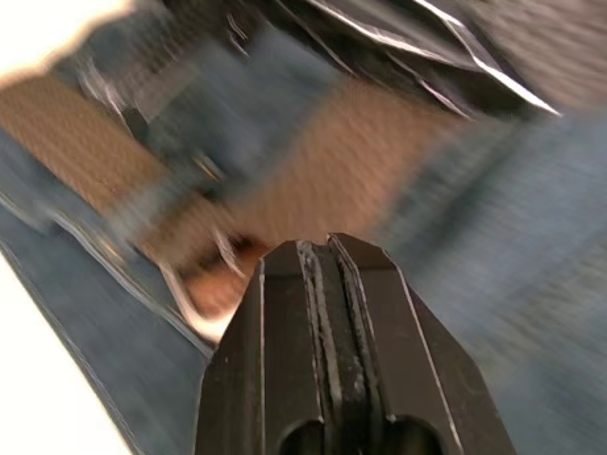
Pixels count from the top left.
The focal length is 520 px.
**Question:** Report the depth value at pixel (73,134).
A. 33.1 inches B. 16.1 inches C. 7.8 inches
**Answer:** C

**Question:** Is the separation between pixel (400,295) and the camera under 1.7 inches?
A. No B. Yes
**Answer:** A

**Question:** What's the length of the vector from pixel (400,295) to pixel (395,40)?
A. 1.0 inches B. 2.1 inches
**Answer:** B

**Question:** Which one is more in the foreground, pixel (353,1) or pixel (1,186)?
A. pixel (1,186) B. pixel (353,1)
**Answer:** B

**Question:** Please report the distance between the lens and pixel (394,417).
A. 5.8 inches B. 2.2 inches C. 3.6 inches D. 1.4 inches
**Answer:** B

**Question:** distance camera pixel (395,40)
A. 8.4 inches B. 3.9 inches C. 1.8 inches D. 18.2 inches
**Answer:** B

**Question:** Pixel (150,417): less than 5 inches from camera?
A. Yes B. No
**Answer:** B

